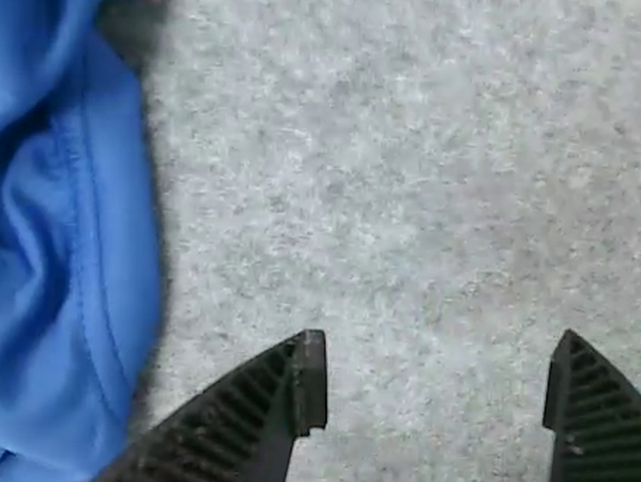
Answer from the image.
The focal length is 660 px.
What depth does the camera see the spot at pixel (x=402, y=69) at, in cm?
Estimated at 19.0 cm.
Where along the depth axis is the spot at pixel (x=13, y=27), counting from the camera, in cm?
It's 15.5 cm away.
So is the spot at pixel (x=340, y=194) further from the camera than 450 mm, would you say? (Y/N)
N
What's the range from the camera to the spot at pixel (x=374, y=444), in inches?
Close to 8.0 in.
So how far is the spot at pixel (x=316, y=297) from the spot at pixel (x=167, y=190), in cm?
About 5.3 cm.
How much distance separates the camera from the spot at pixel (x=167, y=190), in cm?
Around 19.0 cm.
